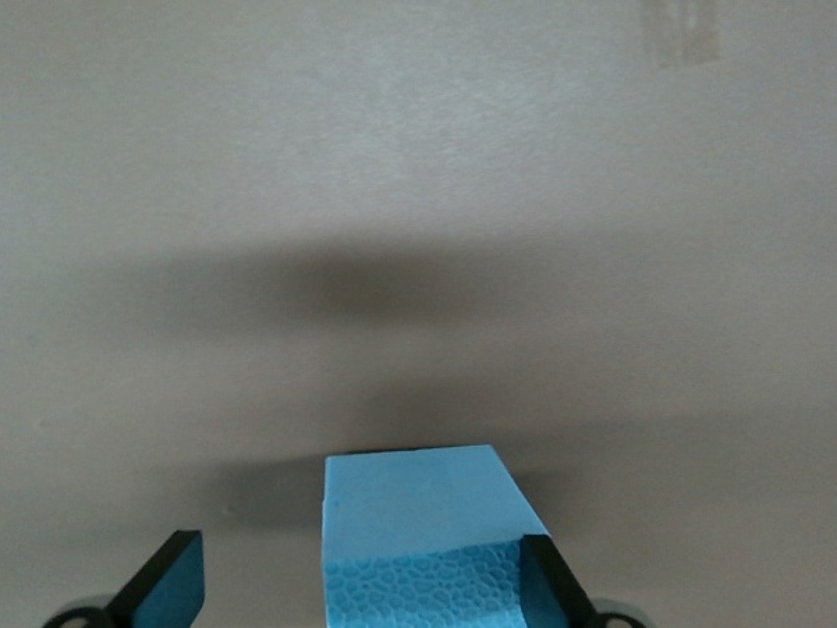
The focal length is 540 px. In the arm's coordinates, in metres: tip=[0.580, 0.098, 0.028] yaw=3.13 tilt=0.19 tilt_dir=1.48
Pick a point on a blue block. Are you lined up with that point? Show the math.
Blue block: at (425, 528)
Spot straight below the gripper: (363, 544)
Error right in the image: about 0.018 m
Error up in the image: about 0.013 m
Image right, in the arm's axes = (cos(yaw), sin(yaw)) = (cos(3.13), sin(3.13)) = (-1.000, 0.012)
Image up, in the arm's axes = (-sin(yaw), cos(yaw)) = (-0.012, -1.000)
Move = error right * image right + error up * image up = 0.018 * (-1.000, 0.012) + 0.013 * (-0.012, -1.000) = (-0.018, -0.013) m
New position = tip + move = (0.580, 0.098) + (-0.018, -0.013) = (0.562, 0.085) m
Distance to move = sqrt((-0.018)^2 + (-0.013)^2) = 0.022 m
Lined up (within 0.02 m)? 0.022 >= 0.02, so no
